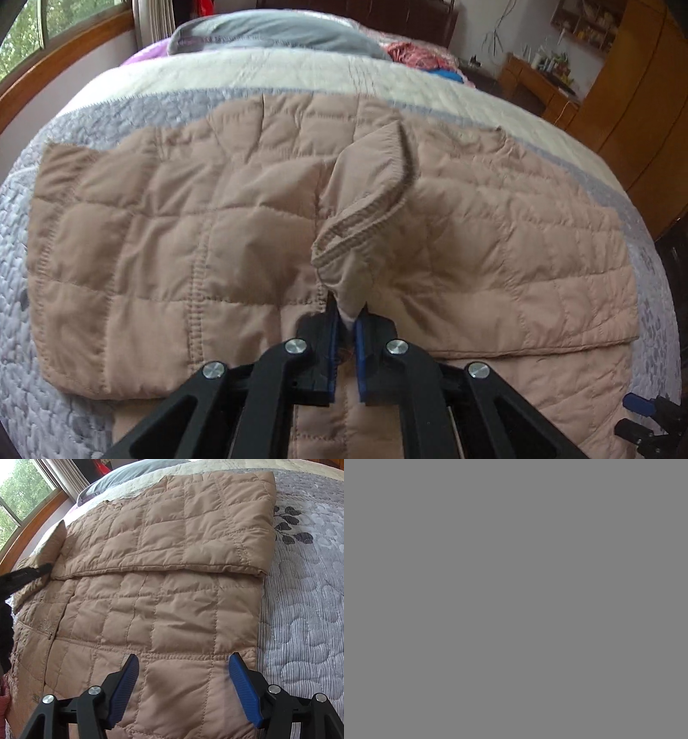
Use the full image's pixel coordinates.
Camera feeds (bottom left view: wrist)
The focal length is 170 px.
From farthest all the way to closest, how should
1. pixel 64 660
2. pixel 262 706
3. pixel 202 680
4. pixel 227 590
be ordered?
pixel 64 660, pixel 227 590, pixel 202 680, pixel 262 706

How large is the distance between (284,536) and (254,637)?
13.1 cm

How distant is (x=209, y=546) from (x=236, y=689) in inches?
4.61

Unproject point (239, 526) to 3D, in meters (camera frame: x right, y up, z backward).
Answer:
(0.062, 0.068, -0.141)

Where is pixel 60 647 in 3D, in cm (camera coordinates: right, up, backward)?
(-13.3, -5.4, -16.5)

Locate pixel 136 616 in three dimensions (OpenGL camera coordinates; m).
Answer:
(-0.030, -0.015, -0.145)

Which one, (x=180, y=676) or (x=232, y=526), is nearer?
(x=180, y=676)

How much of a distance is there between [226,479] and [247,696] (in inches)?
9.69

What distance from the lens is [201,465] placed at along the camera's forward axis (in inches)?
14.55

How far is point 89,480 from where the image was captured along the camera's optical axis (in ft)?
5.202

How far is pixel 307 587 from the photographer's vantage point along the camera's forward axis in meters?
0.118

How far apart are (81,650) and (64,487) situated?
2.090m

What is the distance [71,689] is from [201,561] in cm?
17.5

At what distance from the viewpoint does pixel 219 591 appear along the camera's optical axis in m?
0.129

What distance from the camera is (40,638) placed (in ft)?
0.632

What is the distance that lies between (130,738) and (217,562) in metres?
0.155

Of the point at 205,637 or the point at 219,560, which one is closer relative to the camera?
the point at 205,637

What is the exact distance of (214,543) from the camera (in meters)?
0.145

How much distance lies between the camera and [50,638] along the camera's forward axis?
0.181m

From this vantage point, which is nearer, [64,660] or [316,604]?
[316,604]

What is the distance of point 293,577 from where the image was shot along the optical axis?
129 mm

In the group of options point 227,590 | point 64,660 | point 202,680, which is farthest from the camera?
point 64,660

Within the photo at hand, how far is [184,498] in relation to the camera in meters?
0.200
